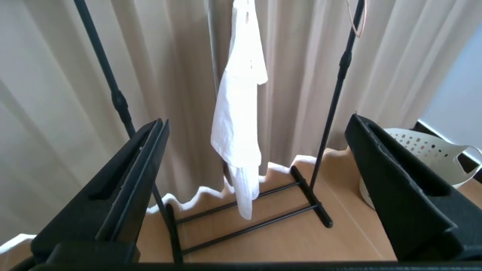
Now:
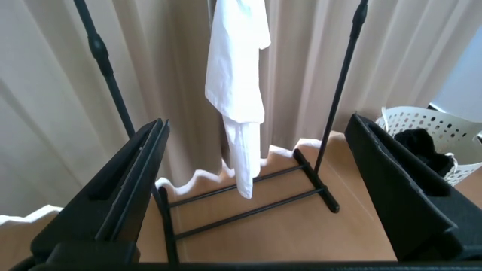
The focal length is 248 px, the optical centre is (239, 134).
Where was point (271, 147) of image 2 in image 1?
[269, 164]
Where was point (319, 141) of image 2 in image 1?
[314, 158]
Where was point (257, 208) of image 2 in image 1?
[257, 224]
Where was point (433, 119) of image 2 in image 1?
[418, 140]
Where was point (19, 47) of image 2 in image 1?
[47, 93]
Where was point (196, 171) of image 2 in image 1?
[200, 187]
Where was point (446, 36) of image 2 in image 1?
[430, 62]
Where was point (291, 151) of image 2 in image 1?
[288, 168]
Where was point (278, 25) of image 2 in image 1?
[274, 61]
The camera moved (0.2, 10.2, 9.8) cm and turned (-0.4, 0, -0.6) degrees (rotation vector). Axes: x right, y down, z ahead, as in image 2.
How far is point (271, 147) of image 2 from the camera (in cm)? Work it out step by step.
In image 1: (269, 164)
Lens distortion: small
Corrected for the turn = (269, 164) rotated by (0.4, 0, 0.6) degrees = (269, 163)
Parallax in y = 163 − 147 = 16 px
Pixels from centre = 163 − 134 = 29 px
Depth = (focal length × move down − pixels from centre × move ahead) / parallax = (248 × 10.2 − 29 × 9.8) / 16 = (2529.6 − 284.2) / 16 = 2245.4 / 16 = 140.3 cm
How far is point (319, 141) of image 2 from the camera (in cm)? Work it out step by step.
In image 1: (314, 158)
Lens distortion: small
Corrected for the turn = (314, 158) rotated by (0.4, 0, 0.6) degrees = (314, 157)
Parallax in y = 157 − 141 = 16 px
Pixels from centre = 157 − 134 = 23 px
Depth = (focal length × move down − pixels from centre × move ahead) / parallax = (248 × 10.2 − 23 × 9.8) / 16 = (2529.6 − 225.4) / 16 = 2304.2 / 16 = 144.0 cm
